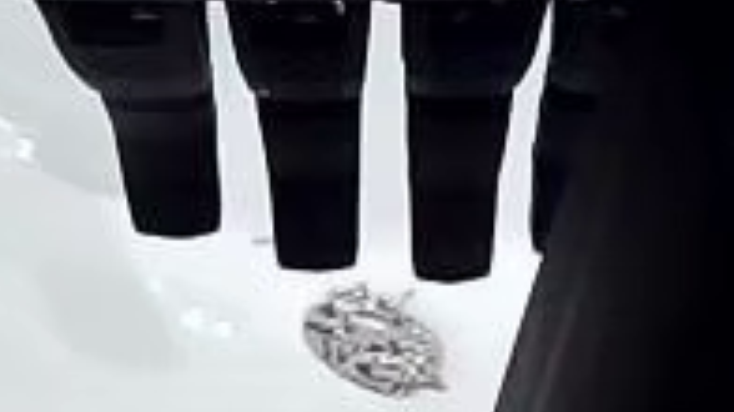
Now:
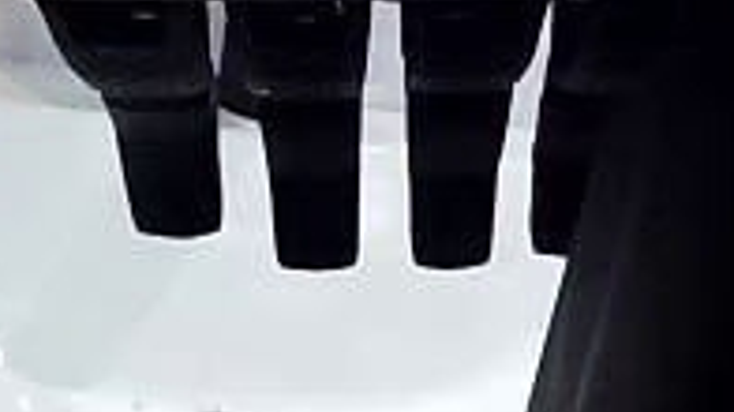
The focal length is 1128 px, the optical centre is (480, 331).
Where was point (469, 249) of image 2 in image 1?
on the gripper
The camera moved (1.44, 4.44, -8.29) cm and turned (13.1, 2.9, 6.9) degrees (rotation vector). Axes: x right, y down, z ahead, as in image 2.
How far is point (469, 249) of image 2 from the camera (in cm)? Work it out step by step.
In image 1: it moves with the camera, so can't triangulate
Depth ≈ 15.8 cm
